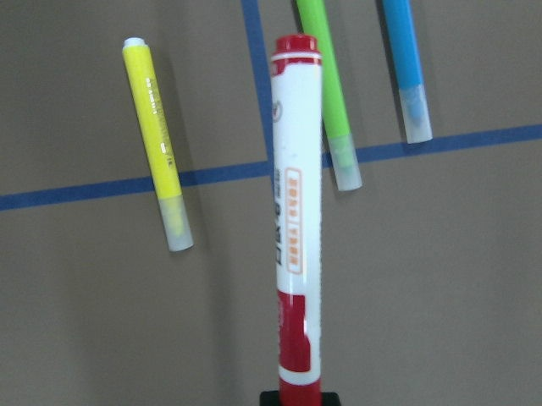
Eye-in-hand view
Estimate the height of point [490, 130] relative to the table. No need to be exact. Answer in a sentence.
Its height is 0 cm.
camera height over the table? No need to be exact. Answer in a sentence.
It's 26 cm up.
